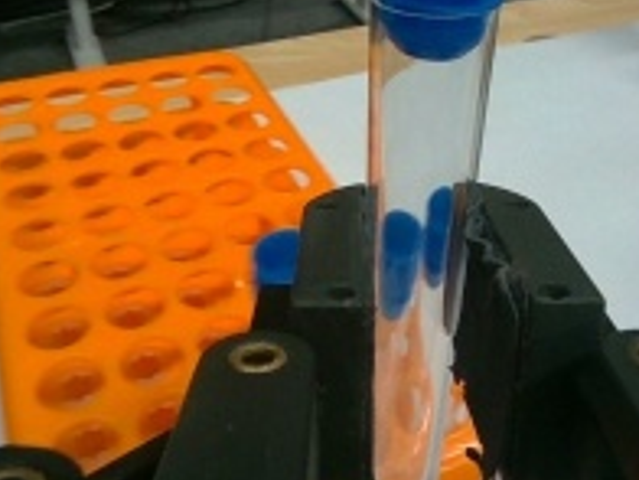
**Question:** Which one is less deep in the scene, the point at column 102, row 223 or the point at column 24, row 360?
**Answer:** The point at column 24, row 360.

**Question:** Compute the depth of the point at column 471, row 311 in camera coordinates.
**Answer:** 9.1 cm.

**Question:** What's the depth to the point at column 379, row 151?
**Answer:** 7.4 cm.

**Question:** If I'm looking through this camera, how far away is the point at column 621, row 200?
**Answer:** 35.0 cm.

**Question:** what depth is the point at column 304, row 337 at
**Answer:** 8.0 cm.

**Question:** Please tell me the depth of the point at column 40, row 1 as seen from the camera.
**Answer:** 194.4 cm.

**Question:** I'd like to know the distance between the point at column 24, row 360 and the point at column 379, row 151.
**Answer:** 16.3 cm.

